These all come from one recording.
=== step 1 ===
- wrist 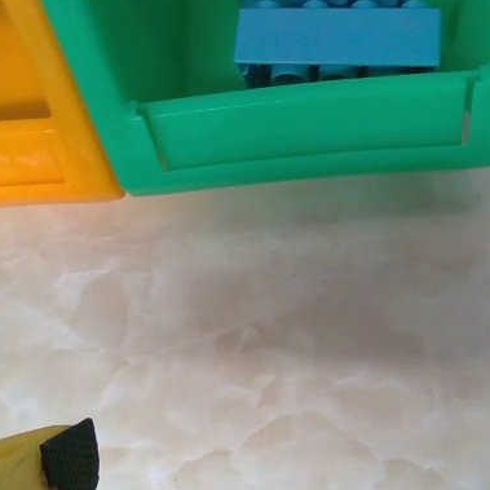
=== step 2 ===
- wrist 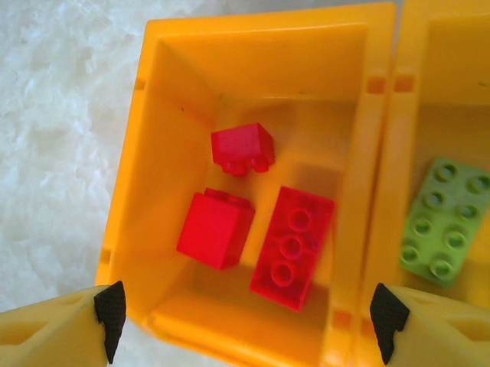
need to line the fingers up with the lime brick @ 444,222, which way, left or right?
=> right
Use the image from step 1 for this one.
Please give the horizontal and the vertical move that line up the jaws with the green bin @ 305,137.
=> left 0.4 cm and up 4.0 cm
